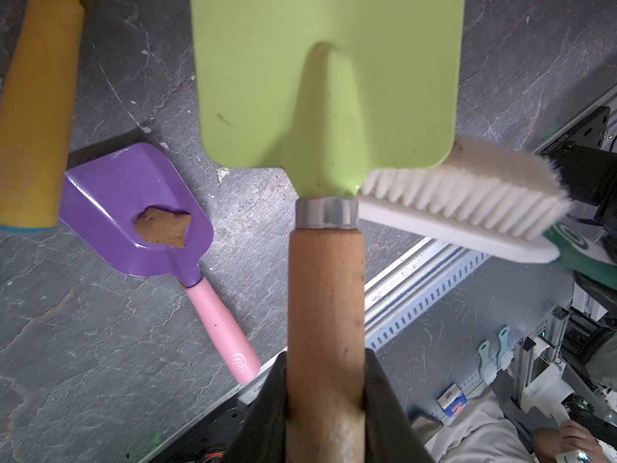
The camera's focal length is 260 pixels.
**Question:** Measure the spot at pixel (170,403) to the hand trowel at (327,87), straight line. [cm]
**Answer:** 32.3 cm

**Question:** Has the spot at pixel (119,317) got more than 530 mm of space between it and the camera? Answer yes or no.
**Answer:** No

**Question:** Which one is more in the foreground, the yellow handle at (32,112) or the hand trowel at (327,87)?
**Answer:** The hand trowel

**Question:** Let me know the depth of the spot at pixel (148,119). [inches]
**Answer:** 6.5 in

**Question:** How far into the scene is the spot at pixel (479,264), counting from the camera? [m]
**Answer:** 0.381 m

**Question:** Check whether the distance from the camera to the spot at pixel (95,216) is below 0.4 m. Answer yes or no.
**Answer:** Yes

